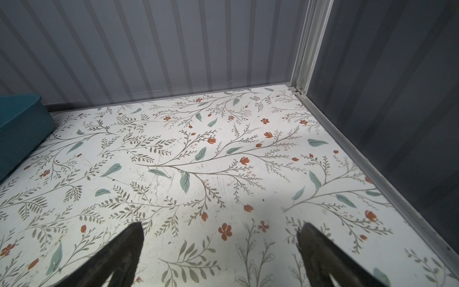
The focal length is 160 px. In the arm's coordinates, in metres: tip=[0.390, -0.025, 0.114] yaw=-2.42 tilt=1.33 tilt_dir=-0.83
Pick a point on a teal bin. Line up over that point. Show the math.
Teal bin: pixel (32, 129)
Going straight down, the gripper lands at: (224, 277)
Offset right in the picture ≈ -0.359 m
Offset up in the picture ≈ 0.208 m
Picture right, in the arm's axes = (cos(yaw), sin(yaw)) = (cos(-2.42), sin(-2.42)) = (-0.751, -0.661)
Picture up, in the arm's axes = (-sin(yaw), cos(yaw)) = (0.661, -0.751)
Move = offset right × picture right + offset up × picture up = -0.359 × (-0.751, -0.661) + 0.208 × (0.661, -0.751) = (0.407, 0.081) m
Goal = tip + move = (0.390, -0.025) + (0.407, 0.081) = (0.797, 0.056) m
Distance to move = √(0.407² + 0.081²) = 0.415 m
Lined up before the move (within 0.02 m)? 0.415 ≥ 0.02, so no
